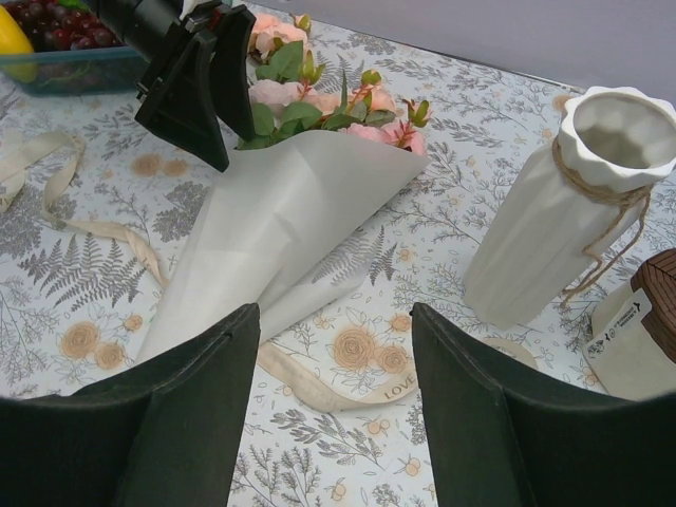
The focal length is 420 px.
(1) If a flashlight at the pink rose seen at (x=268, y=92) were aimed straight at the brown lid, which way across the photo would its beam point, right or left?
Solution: right
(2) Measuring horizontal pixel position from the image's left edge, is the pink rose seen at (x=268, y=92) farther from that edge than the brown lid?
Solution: no
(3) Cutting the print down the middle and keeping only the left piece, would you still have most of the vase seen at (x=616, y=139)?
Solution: no
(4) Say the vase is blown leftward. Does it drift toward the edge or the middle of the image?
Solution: the middle
